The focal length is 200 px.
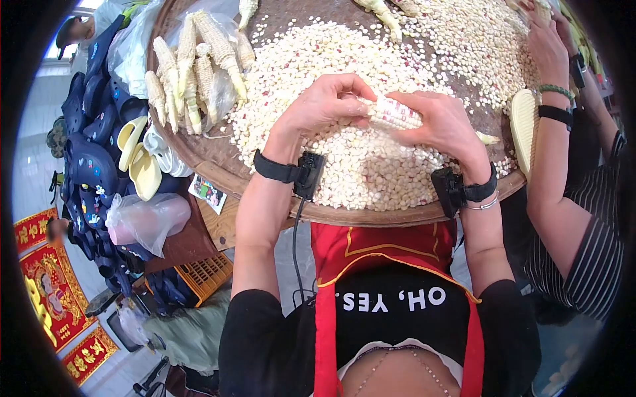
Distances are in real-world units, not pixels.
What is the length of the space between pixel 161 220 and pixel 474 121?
2.105ft

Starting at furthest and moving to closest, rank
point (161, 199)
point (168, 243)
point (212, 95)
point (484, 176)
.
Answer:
point (168, 243), point (161, 199), point (212, 95), point (484, 176)

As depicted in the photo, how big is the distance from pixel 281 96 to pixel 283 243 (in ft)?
3.10

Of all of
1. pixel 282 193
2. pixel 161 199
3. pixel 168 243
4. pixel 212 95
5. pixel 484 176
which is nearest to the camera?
pixel 484 176

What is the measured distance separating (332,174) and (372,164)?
65 mm

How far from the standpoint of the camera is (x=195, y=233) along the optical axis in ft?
1.54

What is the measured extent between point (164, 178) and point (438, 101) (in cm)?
60.3

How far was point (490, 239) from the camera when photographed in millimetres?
221

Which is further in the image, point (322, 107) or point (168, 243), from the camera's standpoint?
point (168, 243)

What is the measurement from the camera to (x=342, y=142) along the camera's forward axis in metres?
0.30

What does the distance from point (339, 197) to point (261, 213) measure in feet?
0.43

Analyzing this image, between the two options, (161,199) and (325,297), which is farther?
(161,199)

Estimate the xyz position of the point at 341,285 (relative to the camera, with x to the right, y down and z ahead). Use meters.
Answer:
(0.023, 0.112, 0.234)

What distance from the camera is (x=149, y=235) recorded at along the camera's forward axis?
29.6 cm

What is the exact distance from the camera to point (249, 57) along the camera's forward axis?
1.037ft

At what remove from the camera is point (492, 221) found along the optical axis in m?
0.21

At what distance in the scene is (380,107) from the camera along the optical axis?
0.748ft

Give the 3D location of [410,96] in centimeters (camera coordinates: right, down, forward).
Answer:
(10.9, -12.3, 21.6)

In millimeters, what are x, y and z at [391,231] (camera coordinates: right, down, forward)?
(141, 76, 398)

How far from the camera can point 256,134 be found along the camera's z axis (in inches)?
13.55

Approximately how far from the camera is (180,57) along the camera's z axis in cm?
23.0

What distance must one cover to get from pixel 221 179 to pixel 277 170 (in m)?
0.15
